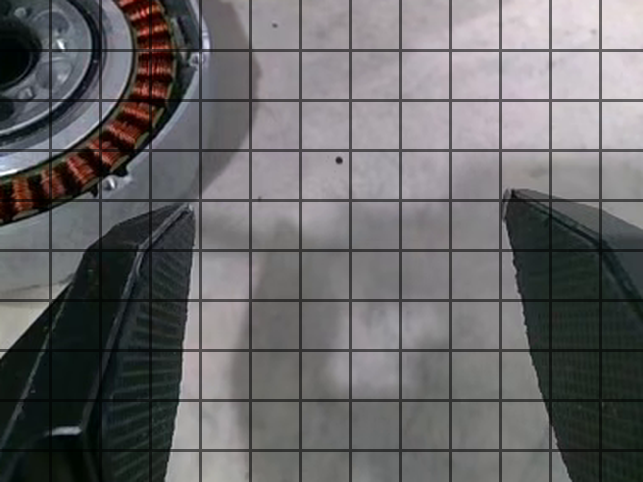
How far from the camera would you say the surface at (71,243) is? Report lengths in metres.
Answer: 0.132
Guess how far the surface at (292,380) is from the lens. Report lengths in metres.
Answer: 0.141
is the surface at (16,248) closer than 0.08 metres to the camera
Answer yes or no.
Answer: no
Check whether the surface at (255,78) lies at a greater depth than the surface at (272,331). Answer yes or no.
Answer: yes
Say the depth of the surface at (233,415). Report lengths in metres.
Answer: 0.137
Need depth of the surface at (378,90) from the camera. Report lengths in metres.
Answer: 0.175
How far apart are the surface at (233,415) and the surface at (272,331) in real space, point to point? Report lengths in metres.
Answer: 0.019
